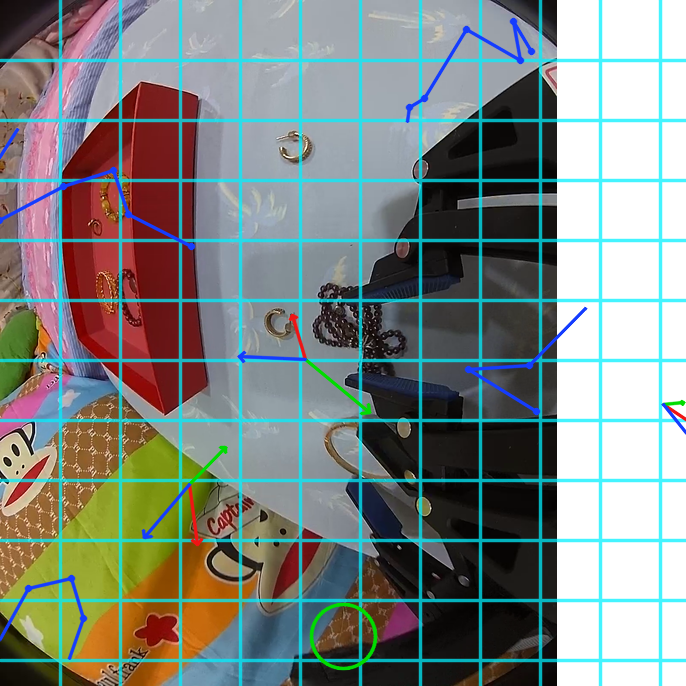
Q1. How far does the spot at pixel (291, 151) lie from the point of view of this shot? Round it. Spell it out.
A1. Twelve centimetres

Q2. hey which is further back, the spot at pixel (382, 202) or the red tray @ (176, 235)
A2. The red tray @ (176, 235)

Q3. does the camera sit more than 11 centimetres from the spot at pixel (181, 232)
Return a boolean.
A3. True

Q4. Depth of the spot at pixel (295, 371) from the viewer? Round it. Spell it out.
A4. Seventeen centimetres

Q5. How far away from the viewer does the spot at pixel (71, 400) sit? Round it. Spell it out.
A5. Thirty-six centimetres

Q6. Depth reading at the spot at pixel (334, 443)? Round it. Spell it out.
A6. Seventeen centimetres

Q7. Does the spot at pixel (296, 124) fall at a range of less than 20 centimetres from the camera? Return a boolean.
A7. True

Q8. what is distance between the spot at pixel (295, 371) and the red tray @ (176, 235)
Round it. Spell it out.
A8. Twelve centimetres

